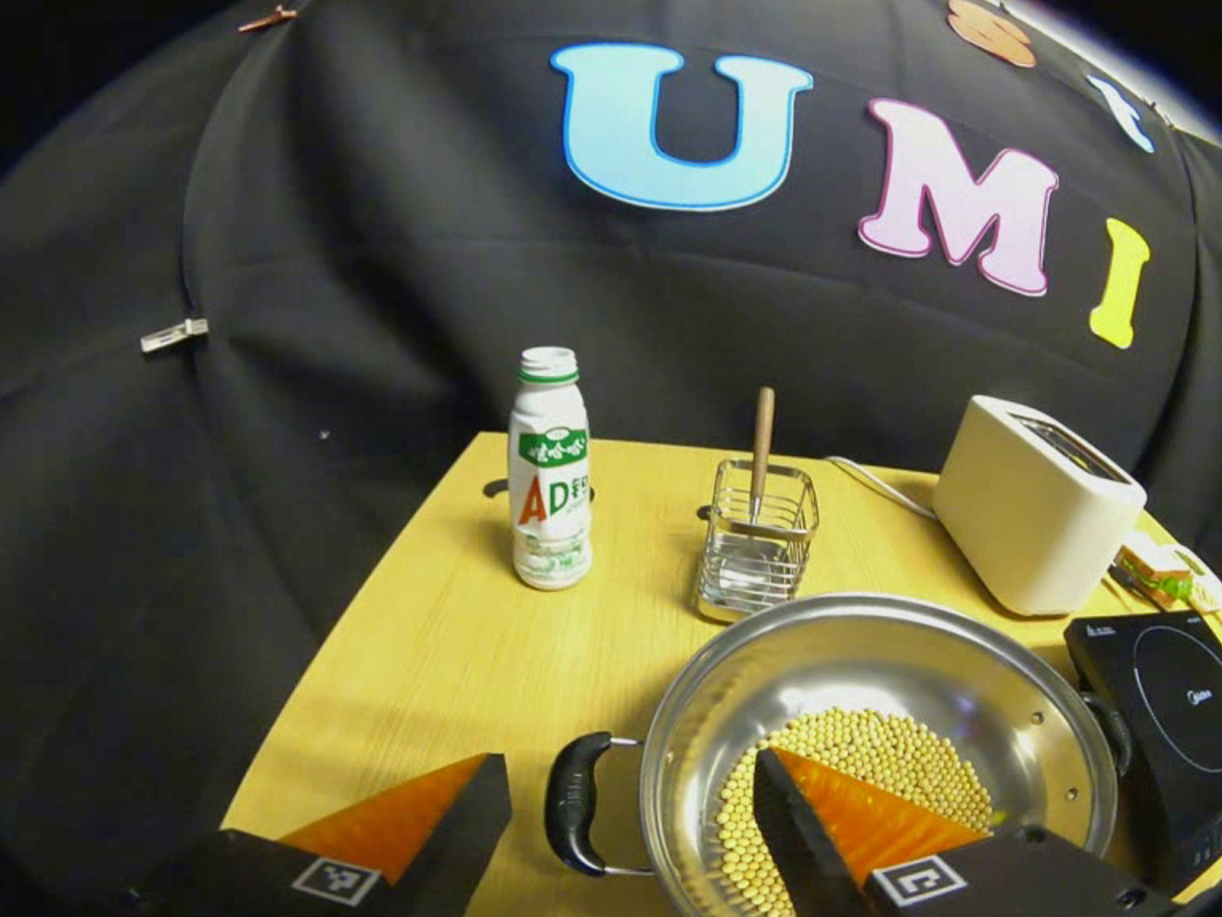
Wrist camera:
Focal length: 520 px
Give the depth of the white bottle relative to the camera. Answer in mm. 336
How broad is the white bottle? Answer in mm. 54
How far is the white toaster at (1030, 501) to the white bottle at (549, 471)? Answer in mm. 419
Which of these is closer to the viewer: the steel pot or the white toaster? steel pot
